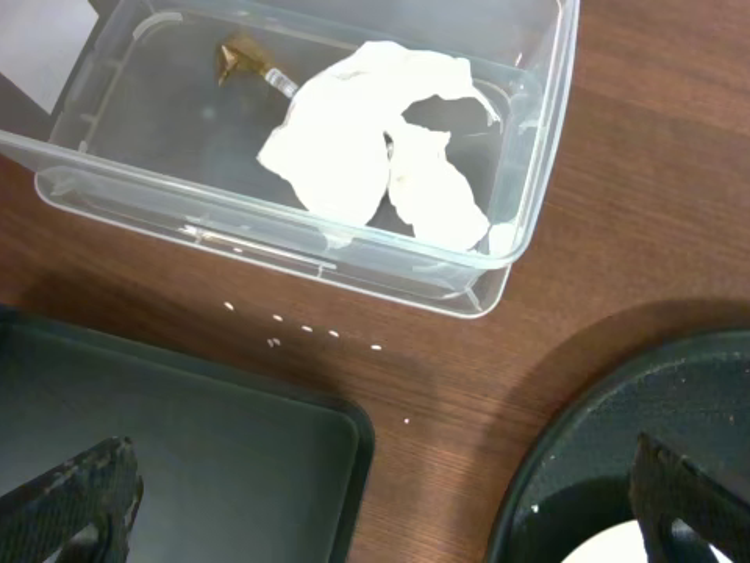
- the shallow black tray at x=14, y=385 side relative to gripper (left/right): Left
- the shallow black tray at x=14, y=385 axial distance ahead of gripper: 18 cm
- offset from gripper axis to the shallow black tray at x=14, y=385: 24 cm left, then 13 cm down
